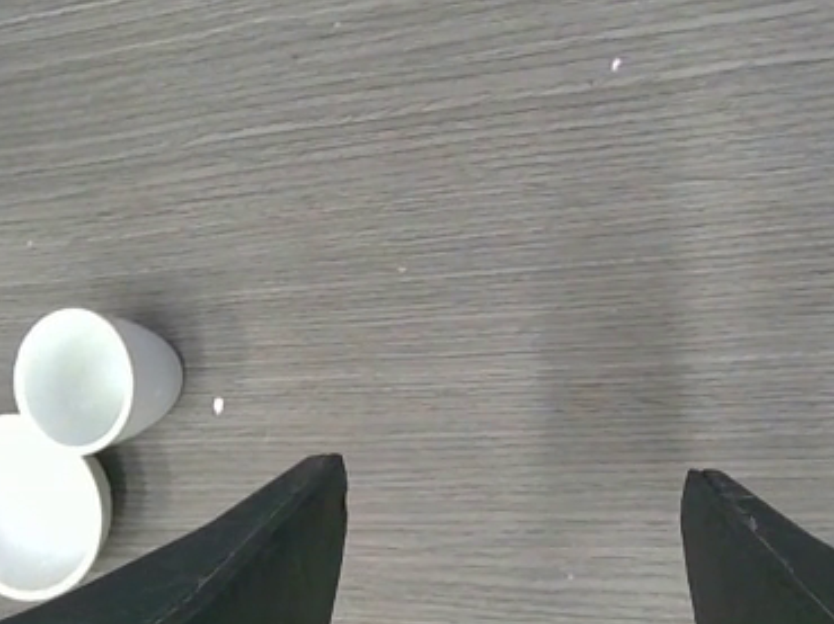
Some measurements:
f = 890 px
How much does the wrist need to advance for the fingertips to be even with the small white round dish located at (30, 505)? 82 millimetres
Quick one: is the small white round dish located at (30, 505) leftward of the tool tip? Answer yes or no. yes
